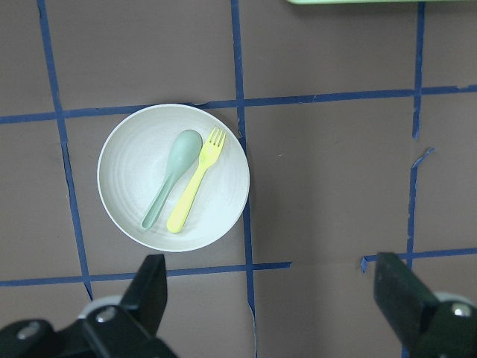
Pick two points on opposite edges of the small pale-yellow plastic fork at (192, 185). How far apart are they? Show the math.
True span ≈ 15.9 cm
Edge pixels: (170, 231), (221, 129)
Apparent span = sqrt((221 - 170)^2 + (231 - 129)^2) = 114 px
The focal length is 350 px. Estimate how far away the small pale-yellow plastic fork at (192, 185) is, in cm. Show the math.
Depth = focal length * true span / apparent span = 350 * 15.9 / 114 = 48.8 cm
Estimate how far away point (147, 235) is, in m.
0.487
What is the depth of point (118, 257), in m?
0.509
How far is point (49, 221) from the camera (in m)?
0.492
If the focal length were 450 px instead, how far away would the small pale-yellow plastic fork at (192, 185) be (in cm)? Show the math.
Depth = focal length * true span / apparent span = 450 * 15.9 / 114 = 62.8 cm
